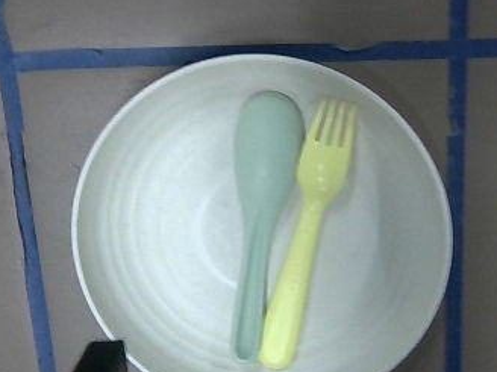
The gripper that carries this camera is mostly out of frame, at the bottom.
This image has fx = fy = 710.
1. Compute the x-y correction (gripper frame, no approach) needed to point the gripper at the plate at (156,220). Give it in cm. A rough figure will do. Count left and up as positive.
[+9, -3]
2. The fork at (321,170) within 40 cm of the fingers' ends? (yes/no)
Yes
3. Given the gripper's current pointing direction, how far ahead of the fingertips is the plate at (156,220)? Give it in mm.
231
